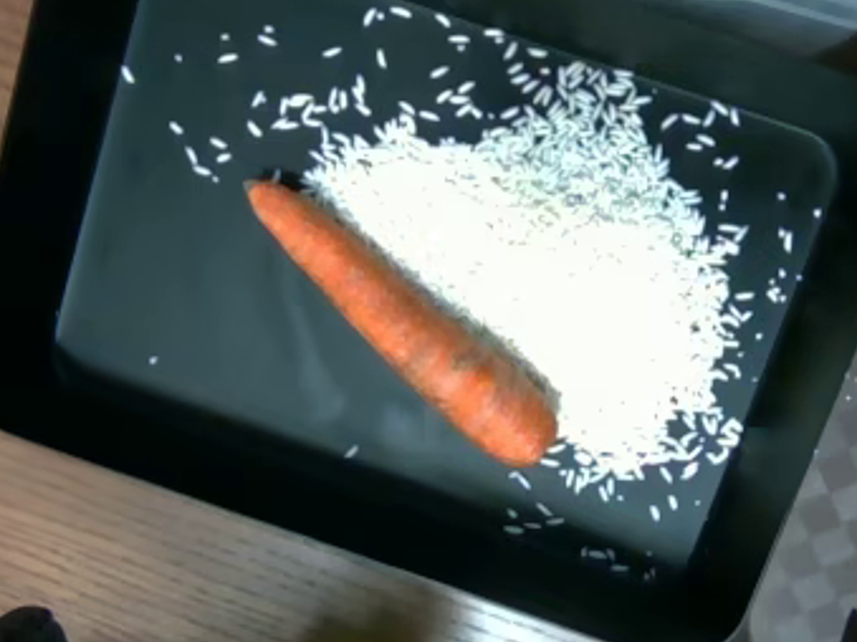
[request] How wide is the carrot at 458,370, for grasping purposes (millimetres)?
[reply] 24 millimetres.
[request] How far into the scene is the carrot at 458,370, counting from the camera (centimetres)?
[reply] 26.6 centimetres.
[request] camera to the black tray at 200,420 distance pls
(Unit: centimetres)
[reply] 30.4 centimetres.
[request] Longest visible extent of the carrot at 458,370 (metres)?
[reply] 0.133 metres.
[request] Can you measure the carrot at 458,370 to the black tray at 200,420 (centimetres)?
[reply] 10.4 centimetres.
